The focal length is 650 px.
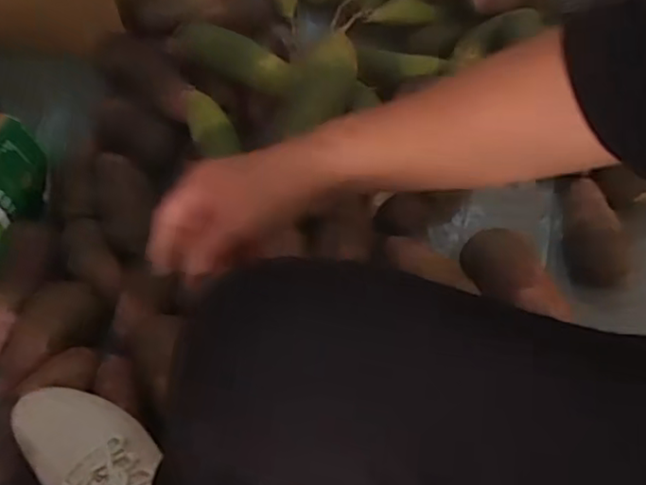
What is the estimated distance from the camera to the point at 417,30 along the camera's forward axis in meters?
0.952

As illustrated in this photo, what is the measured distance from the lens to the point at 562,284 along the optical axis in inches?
29.88

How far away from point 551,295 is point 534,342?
1.371ft

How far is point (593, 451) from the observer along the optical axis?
32.6 centimetres

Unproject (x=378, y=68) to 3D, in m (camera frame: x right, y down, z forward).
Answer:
(0.080, -0.248, 0.926)

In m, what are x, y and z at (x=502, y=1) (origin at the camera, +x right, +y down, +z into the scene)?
(0.263, -0.353, 0.951)

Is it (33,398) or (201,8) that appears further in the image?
(201,8)

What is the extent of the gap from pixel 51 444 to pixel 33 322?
0.202 meters

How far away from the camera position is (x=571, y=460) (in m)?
0.328

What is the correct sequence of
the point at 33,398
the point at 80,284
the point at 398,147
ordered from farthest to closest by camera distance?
the point at 80,284
the point at 33,398
the point at 398,147

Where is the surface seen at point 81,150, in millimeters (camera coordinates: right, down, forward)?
(-345, -131, 929)

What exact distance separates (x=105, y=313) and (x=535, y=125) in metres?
0.564

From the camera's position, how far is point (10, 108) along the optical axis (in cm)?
101.7

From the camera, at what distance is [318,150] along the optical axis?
374mm

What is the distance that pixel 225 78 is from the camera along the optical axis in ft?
2.865

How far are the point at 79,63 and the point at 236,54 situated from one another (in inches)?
12.05

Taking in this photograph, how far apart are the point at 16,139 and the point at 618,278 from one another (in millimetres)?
744

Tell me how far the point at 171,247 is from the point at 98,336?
35.1 centimetres

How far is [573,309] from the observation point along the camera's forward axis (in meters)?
0.735

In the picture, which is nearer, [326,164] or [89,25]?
[326,164]

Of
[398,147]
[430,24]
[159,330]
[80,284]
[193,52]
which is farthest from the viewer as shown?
[430,24]

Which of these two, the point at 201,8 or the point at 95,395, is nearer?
the point at 95,395

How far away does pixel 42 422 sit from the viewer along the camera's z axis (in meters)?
0.596
